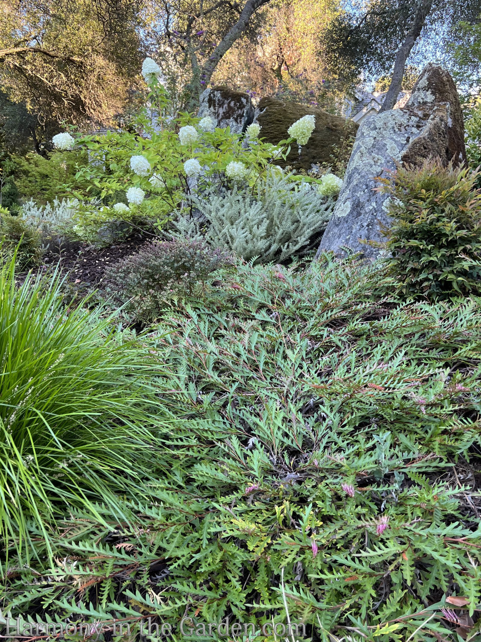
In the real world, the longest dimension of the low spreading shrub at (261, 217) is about 99 centimetres.
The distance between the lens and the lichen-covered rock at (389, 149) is 242 centimetres.
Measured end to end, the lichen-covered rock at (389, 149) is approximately 122 centimetres.
